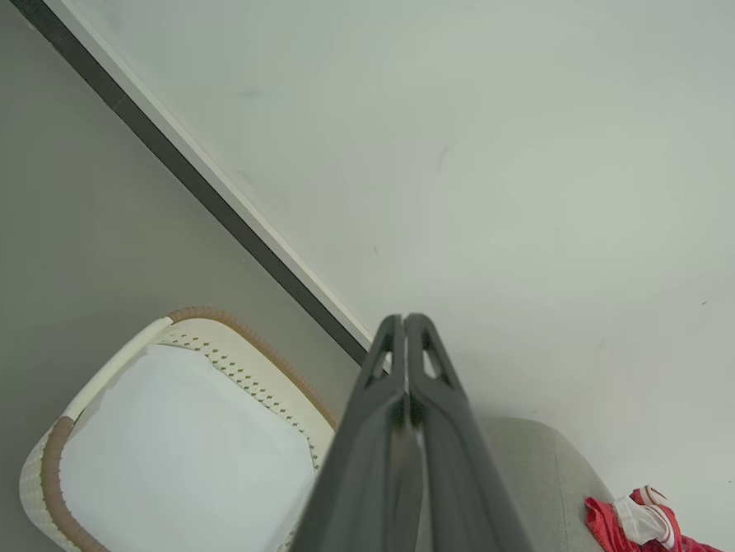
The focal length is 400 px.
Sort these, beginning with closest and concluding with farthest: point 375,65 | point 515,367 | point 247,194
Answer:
1. point 375,65
2. point 247,194
3. point 515,367

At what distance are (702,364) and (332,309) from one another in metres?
0.67

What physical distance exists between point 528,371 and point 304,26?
66.7 cm

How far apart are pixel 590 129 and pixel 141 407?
0.60 m

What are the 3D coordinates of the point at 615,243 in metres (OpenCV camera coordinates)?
(0.363, -0.048, 0.560)

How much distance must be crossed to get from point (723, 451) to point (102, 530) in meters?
1.07

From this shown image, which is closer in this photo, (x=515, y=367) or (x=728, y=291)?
(x=728, y=291)

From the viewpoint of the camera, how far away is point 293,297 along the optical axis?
0.76 m

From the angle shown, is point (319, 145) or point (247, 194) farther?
point (247, 194)

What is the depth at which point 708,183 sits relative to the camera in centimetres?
48.4

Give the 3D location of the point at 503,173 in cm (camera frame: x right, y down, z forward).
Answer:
(18.7, -14.1, 54.3)

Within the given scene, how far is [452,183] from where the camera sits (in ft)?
1.86

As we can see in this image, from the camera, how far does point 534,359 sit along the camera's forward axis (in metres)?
0.73

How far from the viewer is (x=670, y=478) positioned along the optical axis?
83.9 centimetres

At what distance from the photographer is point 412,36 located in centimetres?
47.7

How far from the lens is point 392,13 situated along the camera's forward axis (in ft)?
1.54

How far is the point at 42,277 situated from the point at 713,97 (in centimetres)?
79.1

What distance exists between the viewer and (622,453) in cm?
82.6

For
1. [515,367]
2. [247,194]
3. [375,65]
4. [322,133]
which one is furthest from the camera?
[515,367]

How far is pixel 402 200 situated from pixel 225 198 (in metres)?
0.28

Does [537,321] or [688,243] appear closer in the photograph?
[688,243]

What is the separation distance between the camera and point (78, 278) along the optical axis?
1.609 feet

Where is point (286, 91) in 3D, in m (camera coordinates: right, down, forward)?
(-0.106, -0.246, 0.550)
